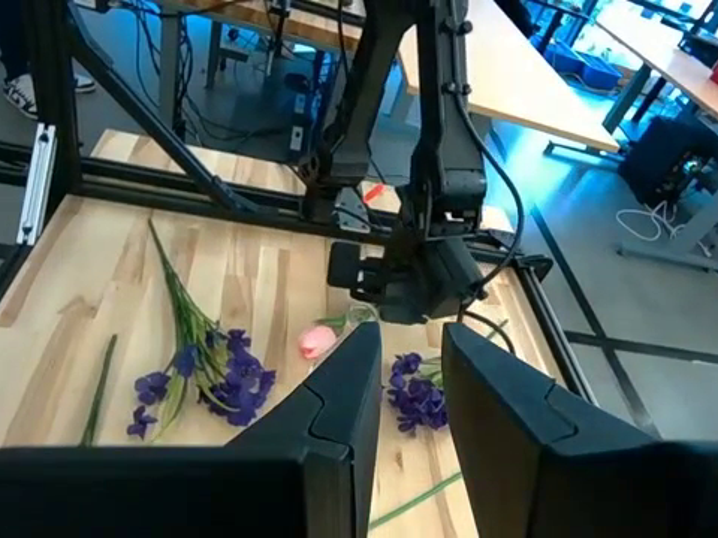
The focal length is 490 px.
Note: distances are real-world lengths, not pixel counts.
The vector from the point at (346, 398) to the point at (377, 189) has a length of 83.8 centimeters.
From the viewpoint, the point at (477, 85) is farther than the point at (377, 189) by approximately 65.9 centimeters.
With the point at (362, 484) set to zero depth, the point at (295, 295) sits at 60.7 centimeters.
